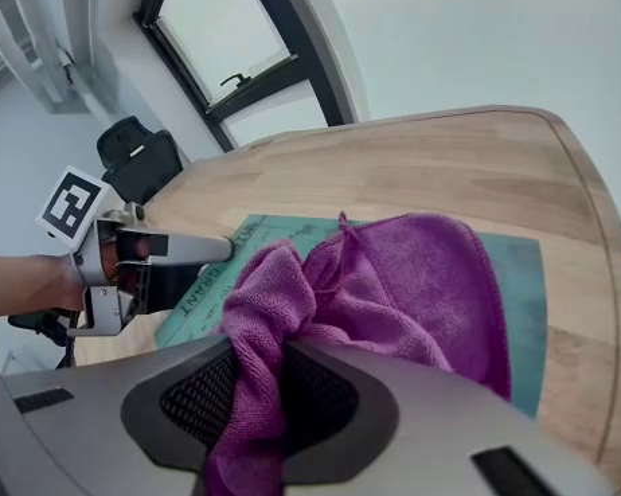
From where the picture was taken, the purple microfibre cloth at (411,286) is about 13.6 centimeters away.
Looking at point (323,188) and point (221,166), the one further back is point (221,166).
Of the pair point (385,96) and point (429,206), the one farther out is point (385,96).
